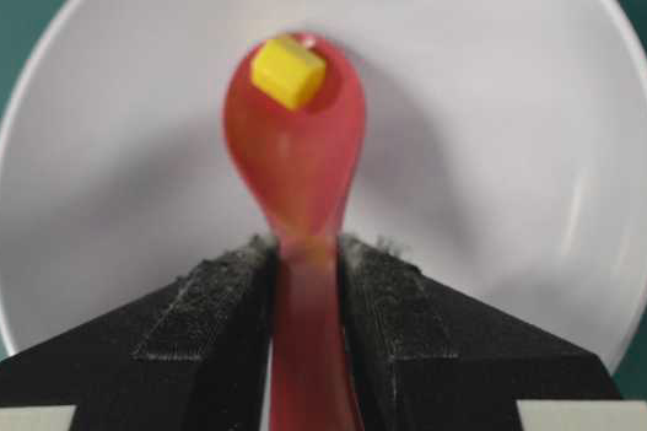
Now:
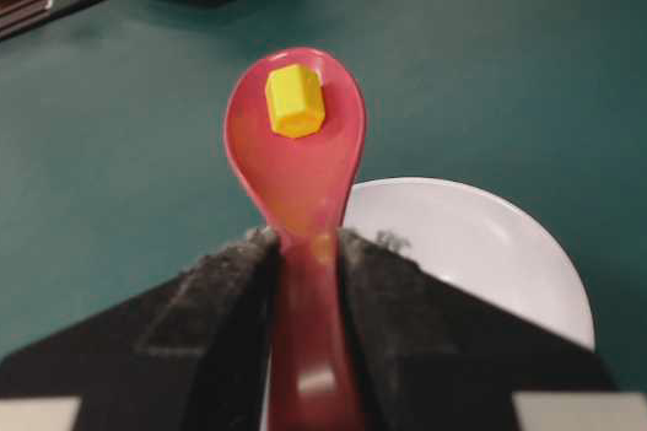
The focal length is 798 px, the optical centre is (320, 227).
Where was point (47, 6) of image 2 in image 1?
out of view
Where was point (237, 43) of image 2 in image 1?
out of view
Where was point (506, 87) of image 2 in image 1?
out of view
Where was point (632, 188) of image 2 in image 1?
out of view
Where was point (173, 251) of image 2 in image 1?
out of view
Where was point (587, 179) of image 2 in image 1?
out of view
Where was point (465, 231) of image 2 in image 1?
out of view
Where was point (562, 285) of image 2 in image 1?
[617, 79]
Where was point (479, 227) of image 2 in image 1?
out of view
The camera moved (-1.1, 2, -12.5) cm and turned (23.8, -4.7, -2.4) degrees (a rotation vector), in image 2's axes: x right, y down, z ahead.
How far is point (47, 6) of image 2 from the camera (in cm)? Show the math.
Same point in image 1: out of view, so can't triangulate
Depth ≈ 65.9 cm
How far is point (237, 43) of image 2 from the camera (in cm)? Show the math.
Same point in image 1: out of view, so can't triangulate
Depth ≈ 54.8 cm
